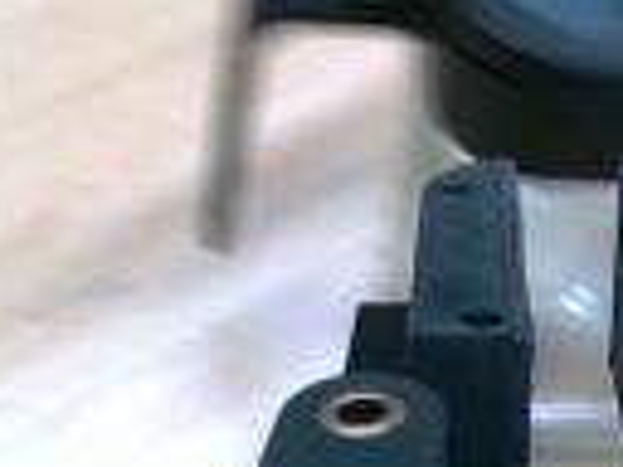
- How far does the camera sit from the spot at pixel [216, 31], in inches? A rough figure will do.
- From the lens, the spot at pixel [216, 31] is about 10 inches away.
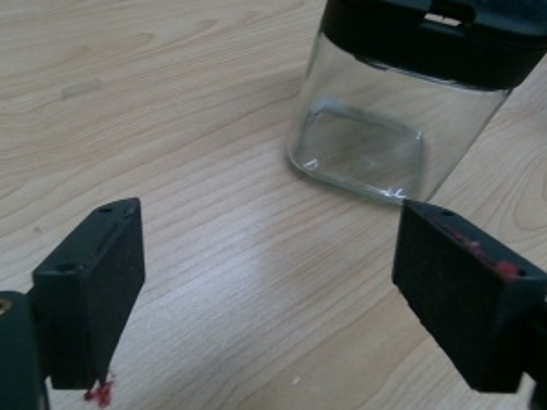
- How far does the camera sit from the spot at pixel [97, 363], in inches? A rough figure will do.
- From the lens, the spot at pixel [97, 363] is about 3 inches away.
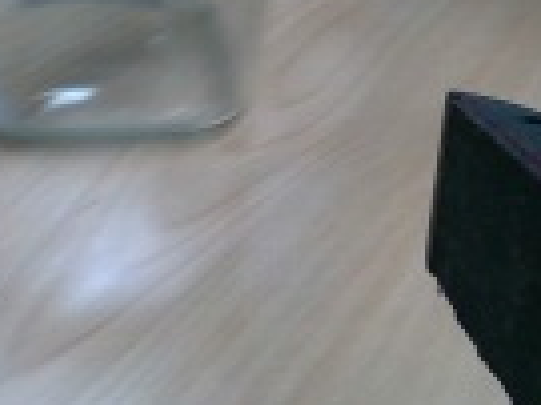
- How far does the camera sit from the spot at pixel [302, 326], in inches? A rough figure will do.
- From the lens, the spot at pixel [302, 326] is about 7 inches away.
